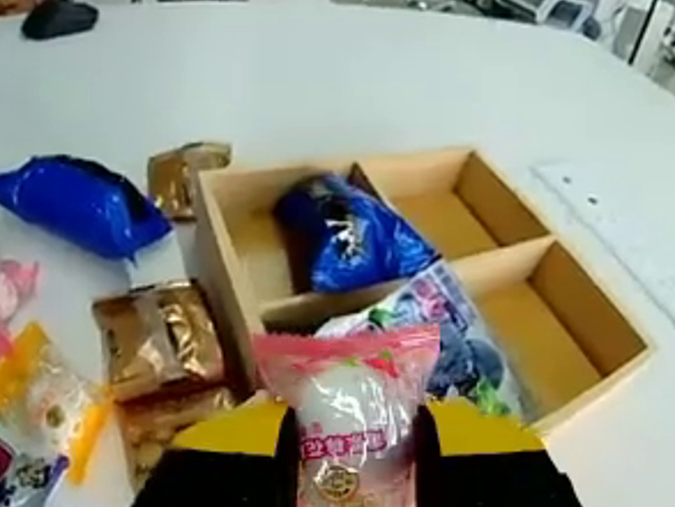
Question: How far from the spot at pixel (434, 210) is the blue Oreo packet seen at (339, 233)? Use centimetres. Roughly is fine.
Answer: 14 cm.

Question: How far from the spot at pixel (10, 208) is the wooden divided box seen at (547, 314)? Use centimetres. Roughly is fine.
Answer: 34 cm.

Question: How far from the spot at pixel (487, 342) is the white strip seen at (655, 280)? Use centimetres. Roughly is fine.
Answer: 24 cm.

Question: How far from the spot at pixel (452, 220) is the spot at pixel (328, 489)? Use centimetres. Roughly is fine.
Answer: 27 cm.

